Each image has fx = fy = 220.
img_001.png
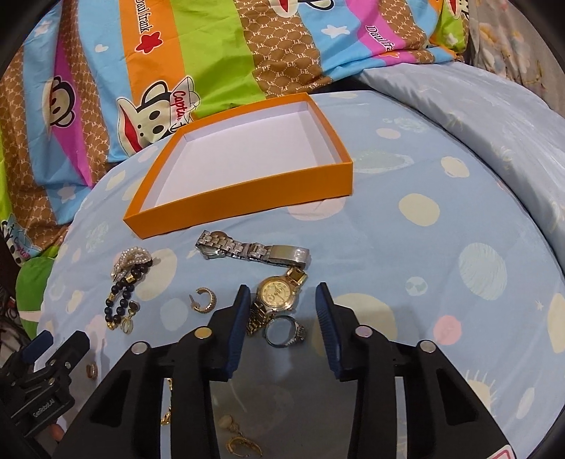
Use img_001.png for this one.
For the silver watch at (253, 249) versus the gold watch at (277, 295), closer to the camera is the gold watch.
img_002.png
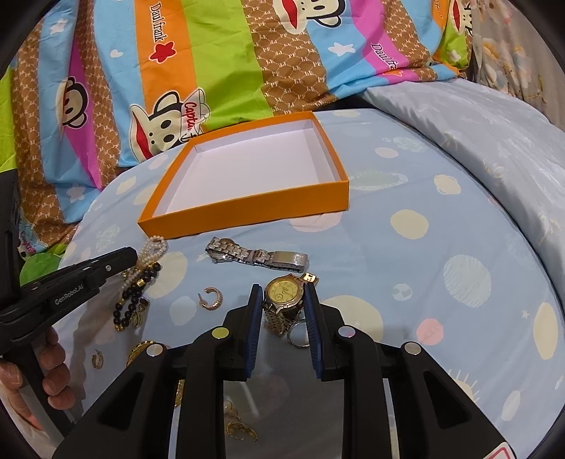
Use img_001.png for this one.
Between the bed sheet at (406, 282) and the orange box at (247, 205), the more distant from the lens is the orange box.
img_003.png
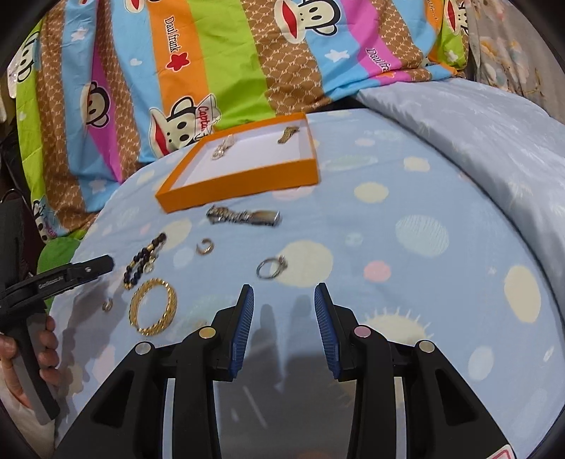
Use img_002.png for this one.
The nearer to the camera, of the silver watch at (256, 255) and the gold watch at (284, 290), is the gold watch.
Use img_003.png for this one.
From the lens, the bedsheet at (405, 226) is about 16.5 centimeters away.
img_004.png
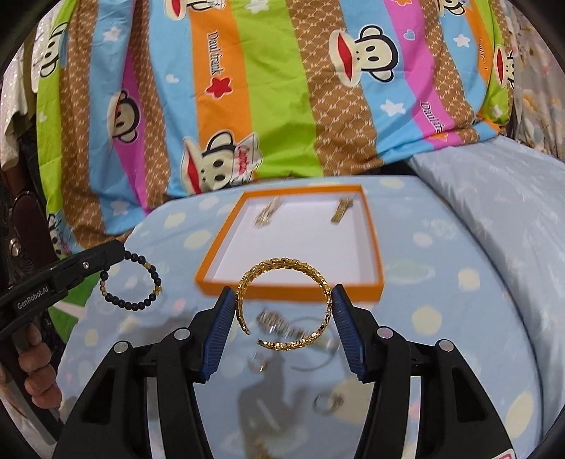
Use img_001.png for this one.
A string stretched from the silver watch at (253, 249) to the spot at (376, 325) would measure 9.2 centimeters.
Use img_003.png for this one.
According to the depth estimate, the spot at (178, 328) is 15.0 centimeters from the camera.
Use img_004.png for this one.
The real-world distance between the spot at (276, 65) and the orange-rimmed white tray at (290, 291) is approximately 52.9 centimeters.
